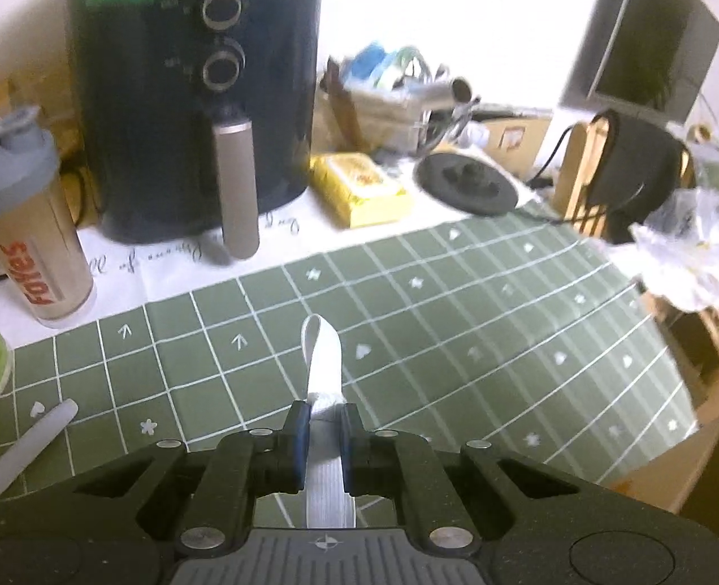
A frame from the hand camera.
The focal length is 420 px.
Given the spot at <56, 461> and the spot at <53, 27>, the farther one from the lens is the spot at <53, 27>.
From where the picture was taken, the spot at <238, 520> is about 63 millimetres away.
The spot at <650, 272> lies at roughly 593 millimetres from the camera.
